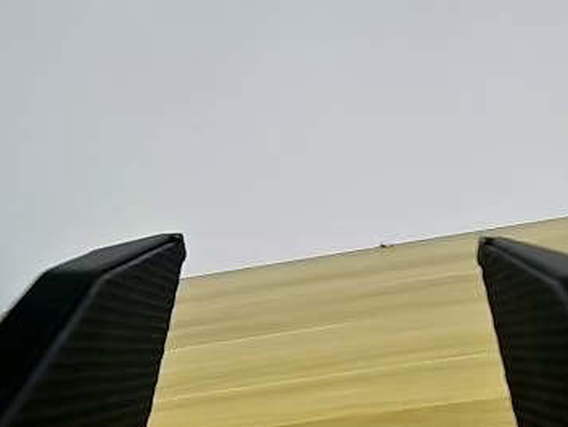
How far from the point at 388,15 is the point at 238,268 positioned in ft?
1.516

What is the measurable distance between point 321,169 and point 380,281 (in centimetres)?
23.1

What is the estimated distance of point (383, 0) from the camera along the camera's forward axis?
69.9 centimetres

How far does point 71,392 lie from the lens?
6.4 cm

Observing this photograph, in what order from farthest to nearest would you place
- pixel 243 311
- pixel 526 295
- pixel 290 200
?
pixel 290 200
pixel 243 311
pixel 526 295

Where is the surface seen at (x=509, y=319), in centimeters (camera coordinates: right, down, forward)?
(4.1, 1.9, 8.6)

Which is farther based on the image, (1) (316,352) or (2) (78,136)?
(2) (78,136)

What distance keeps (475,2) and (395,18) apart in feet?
0.383

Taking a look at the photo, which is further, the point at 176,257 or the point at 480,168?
the point at 480,168

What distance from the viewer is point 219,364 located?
0.463 m

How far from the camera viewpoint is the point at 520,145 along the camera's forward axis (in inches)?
28.41

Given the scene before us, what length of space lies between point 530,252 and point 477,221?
0.726 m

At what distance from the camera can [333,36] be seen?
71.8 centimetres

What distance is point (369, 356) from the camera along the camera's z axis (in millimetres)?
421

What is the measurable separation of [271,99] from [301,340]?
40.6cm

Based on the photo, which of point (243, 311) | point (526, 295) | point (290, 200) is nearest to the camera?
point (526, 295)

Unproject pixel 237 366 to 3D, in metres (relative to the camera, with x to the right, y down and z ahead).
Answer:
(-0.042, 0.139, 0.452)

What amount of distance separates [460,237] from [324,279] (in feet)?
0.792

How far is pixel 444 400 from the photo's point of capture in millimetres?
335

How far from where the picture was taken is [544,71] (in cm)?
69.3

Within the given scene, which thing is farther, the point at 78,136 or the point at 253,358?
the point at 78,136

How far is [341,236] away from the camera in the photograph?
31.17 inches

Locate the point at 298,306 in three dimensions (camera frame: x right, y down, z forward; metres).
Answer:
(0.018, 0.110, 0.574)
